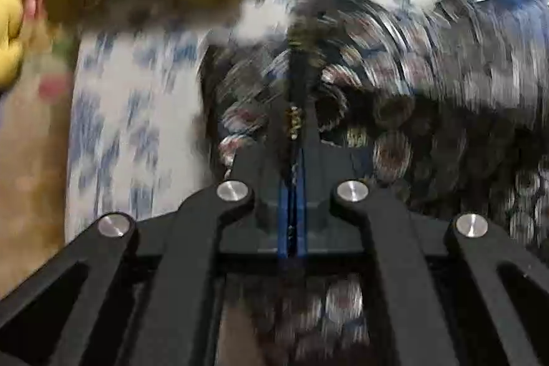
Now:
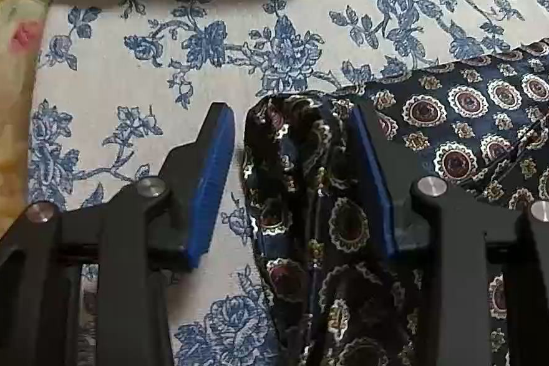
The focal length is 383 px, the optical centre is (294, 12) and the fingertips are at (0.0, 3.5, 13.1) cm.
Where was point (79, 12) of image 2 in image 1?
[104, 35]
